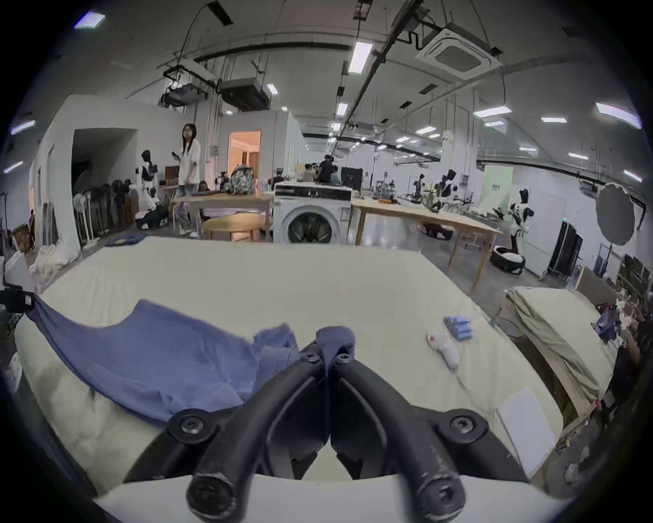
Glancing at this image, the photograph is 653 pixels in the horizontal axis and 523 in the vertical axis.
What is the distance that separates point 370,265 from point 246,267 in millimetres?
533

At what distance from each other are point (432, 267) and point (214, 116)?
6.926 metres

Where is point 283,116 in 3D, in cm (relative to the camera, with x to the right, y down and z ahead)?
(-134.4, -455.0, 489.3)

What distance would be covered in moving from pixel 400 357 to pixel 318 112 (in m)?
9.387

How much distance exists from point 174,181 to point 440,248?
20.742ft

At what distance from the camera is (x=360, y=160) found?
24.021 ft

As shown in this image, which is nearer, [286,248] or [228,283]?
[228,283]

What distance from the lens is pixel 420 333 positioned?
0.473 meters

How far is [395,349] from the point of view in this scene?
1.392 ft

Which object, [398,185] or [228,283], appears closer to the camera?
[228,283]

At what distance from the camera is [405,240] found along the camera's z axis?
3.595 meters

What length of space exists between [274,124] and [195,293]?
6365 millimetres

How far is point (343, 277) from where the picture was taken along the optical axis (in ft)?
2.388

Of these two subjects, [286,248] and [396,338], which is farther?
[286,248]

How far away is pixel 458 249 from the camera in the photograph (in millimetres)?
3258

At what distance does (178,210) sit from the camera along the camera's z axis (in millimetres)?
2660

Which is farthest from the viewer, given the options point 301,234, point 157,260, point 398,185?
point 398,185

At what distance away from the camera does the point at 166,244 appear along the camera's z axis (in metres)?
0.836

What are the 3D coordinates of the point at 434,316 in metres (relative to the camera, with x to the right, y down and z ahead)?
(0.347, 0.176, 0.541)

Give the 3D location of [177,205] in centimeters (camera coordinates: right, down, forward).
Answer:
(-260.1, -97.5, 263.8)

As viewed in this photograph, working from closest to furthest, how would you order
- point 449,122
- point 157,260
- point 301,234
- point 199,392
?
point 199,392
point 157,260
point 301,234
point 449,122

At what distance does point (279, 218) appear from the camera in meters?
1.424

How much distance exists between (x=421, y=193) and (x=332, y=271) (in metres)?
6.318
